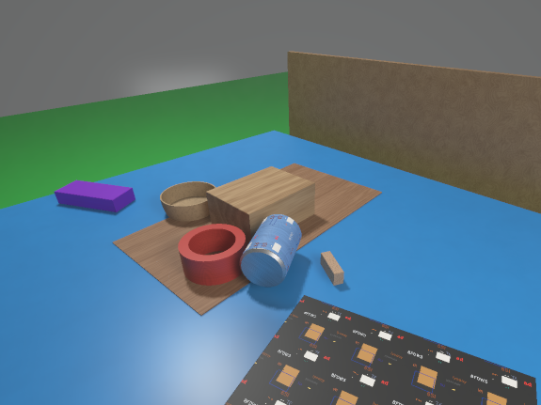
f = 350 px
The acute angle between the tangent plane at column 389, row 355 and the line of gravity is 90°.
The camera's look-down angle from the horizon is 28°.
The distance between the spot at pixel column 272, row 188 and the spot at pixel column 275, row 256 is 21 cm.
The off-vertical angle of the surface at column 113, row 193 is 89°.
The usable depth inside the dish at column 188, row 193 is 3 cm.
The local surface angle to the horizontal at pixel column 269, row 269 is 90°.
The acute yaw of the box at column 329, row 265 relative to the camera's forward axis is 12°.
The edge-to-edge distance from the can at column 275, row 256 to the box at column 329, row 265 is 4 cm.
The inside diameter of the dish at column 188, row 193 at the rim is 11 cm.
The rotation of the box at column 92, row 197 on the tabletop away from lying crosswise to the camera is 20°.
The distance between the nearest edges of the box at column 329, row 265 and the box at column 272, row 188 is 12 cm.
